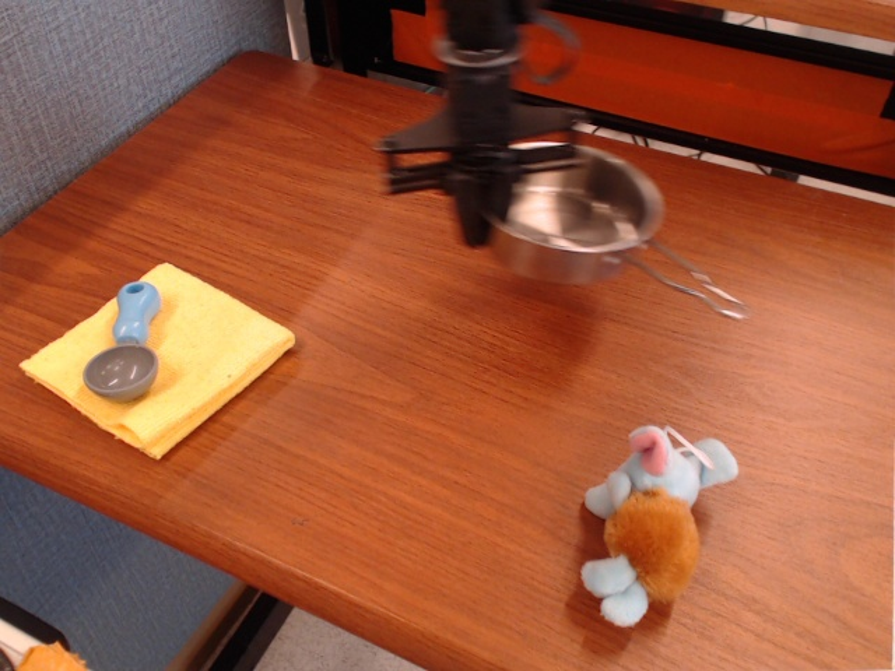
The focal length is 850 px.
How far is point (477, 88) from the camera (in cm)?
38.8
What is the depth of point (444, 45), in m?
0.383
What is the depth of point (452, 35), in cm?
37.6
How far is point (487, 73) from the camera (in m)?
0.384
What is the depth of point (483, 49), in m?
0.374
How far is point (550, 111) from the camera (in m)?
0.423
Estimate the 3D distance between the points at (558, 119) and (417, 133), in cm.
7.0
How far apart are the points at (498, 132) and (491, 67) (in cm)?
4.0
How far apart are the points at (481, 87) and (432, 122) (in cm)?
4.2
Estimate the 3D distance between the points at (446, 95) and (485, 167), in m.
0.042
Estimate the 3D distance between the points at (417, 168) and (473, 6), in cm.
9.0
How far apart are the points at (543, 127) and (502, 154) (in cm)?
2.7
